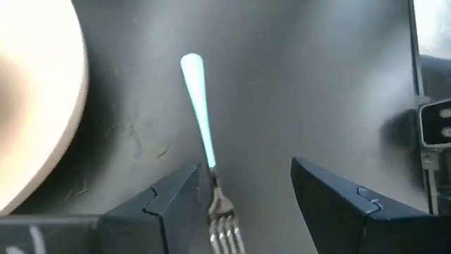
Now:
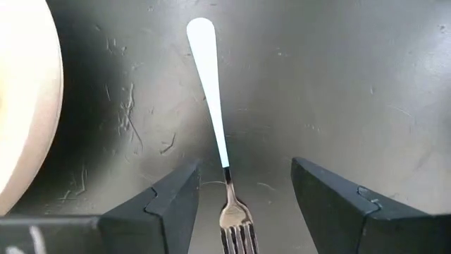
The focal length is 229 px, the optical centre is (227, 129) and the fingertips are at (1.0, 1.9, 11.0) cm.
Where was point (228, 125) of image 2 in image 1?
[214, 134]
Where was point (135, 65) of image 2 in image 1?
[137, 86]
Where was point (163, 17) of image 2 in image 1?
[159, 53]
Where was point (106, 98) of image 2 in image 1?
[111, 110]
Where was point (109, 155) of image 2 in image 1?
[111, 159]
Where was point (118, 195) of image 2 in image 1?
[117, 195]
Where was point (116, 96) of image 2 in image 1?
[121, 109]
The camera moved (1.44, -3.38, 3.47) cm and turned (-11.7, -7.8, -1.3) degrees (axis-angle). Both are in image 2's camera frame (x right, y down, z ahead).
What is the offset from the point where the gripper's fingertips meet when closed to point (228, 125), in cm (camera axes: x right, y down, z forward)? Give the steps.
Same point in image 1: (214, 134)
Lens distortion: small
Corrected for the turn = (214, 134) rotated by (11.7, 7.8, 1.3) degrees = (246, 87)
Disparity in y = 87 - 125 = -38 px
Pixels from centre = 87 - 129 = -42 px
Depth = (focal length * move down - pixels from centre * move ahead) / disparity = (229 * (-3.38) - (-42) * 3.47) / (-38) = (-774.02 - (-145.74)) / (-38) = -628.28 / (-38) = 16.5 cm
Right of the camera = (x - centre x) * depth / focal length = (228 - 227) * 16.5 / 229 = 0.1 cm
Down from the camera = (y - centre y) * depth / focal length = (125 - 129) * 16.5 / 229 = -0.3 cm
From the fingertips = (right, down, depth) - fingertips = (0.1, -0.3, 16.5) - (1.0, 1.9, 11.0) = (-0.9, -2.2, 5.5) cm
Between the fingers? no
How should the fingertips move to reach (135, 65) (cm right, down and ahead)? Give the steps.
Same point in image 1: (137, 86)
Lens distortion: small
Corrected for the turn = (137, 86) rotated by (11.7, 7.8, 1.3) degrees = (169, 36)
Disparity in x = 169 - 135 = 34 px
Pixels from centre = 169 - 227 = -58 px
Depth = (focal length * move right - pixels from centre * move ahead) / disparity = (229 * 1.44 - (-58) * 3.47) / 34 = (329.76 - (-201.26)) / 34 = 531.02 / 34 = 15.6 cm
Right of the camera = (x - centre x) * depth / focal length = (135 - 227) * 15.6 / 229 = -6.3 cm
Down from the camera = (y - centre y) * depth / focal length = (65 - 129) * 15.6 / 229 = -4.4 cm
From the fingertips = (right, down, depth) - fingertips = (-6.3, -4.4, 15.6) - (1.0, 1.9, 11.0) = (-7.3, -6.3, 4.6) cm
Between the fingers? no
